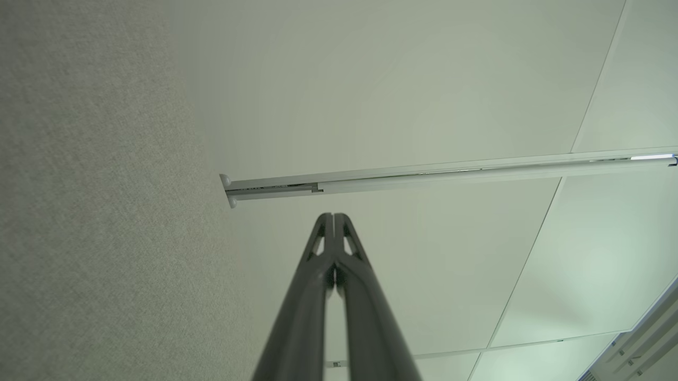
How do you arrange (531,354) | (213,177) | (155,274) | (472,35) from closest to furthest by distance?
(155,274), (213,177), (472,35), (531,354)

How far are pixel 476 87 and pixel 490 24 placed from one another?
14.0 cm

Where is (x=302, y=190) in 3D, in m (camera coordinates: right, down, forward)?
(-0.111, -0.031, 0.777)

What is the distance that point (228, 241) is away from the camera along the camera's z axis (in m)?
0.38

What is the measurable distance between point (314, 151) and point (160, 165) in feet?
1.64

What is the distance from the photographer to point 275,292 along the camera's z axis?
3.208 ft

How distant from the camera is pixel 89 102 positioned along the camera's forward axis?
0.17 meters

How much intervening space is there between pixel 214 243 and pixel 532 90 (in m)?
0.84

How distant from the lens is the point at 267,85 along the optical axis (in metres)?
0.62

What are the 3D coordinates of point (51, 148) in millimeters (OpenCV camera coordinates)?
(-163, -29, 137)

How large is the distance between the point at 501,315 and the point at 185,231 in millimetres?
1405

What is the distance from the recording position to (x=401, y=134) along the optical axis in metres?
0.71

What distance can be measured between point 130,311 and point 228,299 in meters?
0.17

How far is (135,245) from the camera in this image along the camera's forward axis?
0.632 ft

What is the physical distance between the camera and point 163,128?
249 mm

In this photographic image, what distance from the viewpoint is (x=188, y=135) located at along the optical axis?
29.6 centimetres

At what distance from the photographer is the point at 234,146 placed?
2.268 feet

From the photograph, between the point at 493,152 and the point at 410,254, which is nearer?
the point at 493,152

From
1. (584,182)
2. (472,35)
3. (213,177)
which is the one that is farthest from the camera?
(584,182)

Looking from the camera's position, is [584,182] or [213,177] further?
[584,182]

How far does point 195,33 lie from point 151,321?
0.61 m

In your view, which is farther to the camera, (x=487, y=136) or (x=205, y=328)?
(x=487, y=136)

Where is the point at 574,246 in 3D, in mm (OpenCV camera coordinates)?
(953, 187, 1015)
